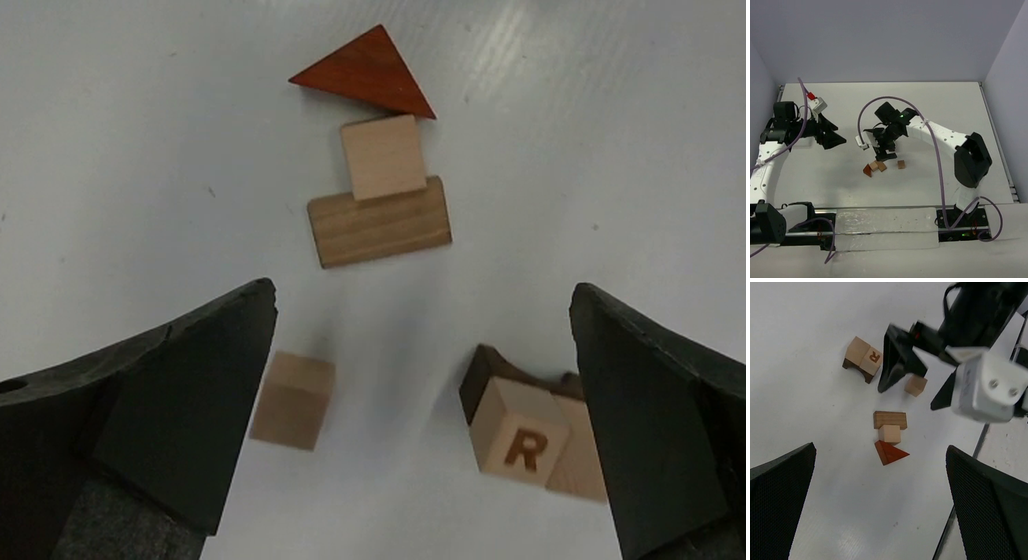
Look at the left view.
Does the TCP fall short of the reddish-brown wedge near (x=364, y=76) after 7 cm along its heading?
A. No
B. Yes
B
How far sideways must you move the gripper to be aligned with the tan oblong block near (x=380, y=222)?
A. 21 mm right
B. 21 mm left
B
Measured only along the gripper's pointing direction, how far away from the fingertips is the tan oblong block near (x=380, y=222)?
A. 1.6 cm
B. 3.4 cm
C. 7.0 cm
C
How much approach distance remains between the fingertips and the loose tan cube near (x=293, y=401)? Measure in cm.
1.1 cm.
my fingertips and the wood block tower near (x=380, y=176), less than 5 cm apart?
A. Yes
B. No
B
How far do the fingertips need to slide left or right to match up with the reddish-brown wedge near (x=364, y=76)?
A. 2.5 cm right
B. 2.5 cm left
B
